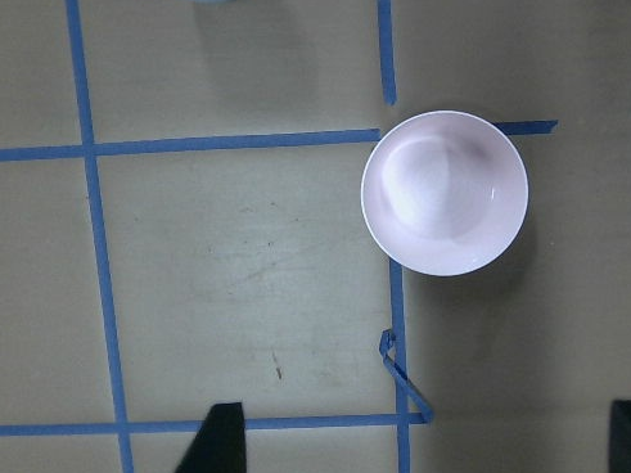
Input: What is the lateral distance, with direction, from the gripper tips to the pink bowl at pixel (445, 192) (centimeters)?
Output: The sideways correction needed to align the end effector with the pink bowl at pixel (445, 192) is 3.6 centimetres right.
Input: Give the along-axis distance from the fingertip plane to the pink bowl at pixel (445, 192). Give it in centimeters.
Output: The gripper's remaining advance to be level with the pink bowl at pixel (445, 192) is 31.2 centimetres.
